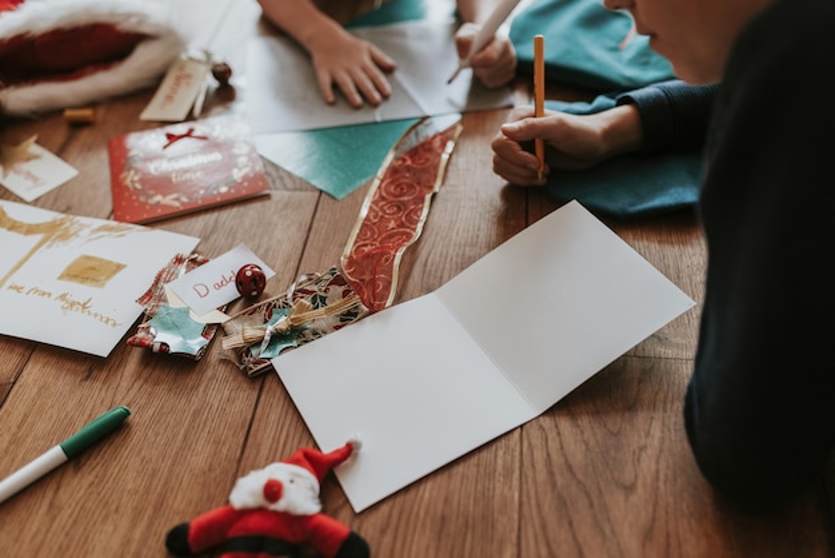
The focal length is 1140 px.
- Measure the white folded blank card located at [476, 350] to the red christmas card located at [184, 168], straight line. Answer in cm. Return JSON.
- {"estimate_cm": 36.1}
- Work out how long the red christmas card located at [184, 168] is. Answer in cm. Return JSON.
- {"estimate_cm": 14.2}
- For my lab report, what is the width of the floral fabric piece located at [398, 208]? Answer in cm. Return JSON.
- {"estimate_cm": 5.7}
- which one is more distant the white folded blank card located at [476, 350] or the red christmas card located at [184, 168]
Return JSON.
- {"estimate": "red christmas card"}
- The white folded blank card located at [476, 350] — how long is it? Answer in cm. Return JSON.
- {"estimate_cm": 29.5}
